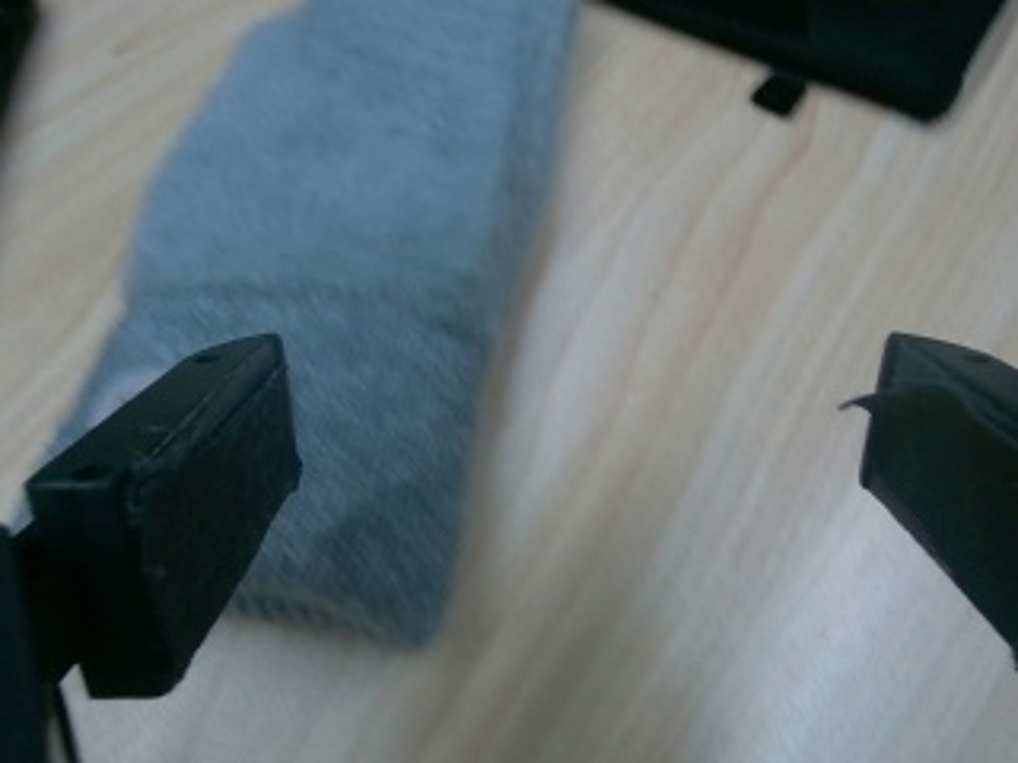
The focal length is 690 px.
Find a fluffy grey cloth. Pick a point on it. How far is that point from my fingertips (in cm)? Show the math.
Where the fingertips would meet: pixel (596, 394), depth ≈ 11.2 cm
Fluffy grey cloth: pixel (338, 217), depth ≈ 17.4 cm
Ahead = object depth - fingertip depth = 17.4 - 11.2 = 6.2 cm
Right of the fingertips ≈ -5.9 cm
Down from the fingertips ≈ -4.3 cm
Straight-line distance = √(ahead² + right² + down²) = √(6.2² + (-5.9)² + (-4.3)²) = 9.6 cm
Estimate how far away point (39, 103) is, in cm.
20.3
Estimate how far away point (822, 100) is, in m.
0.211
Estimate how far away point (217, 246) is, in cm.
17.1
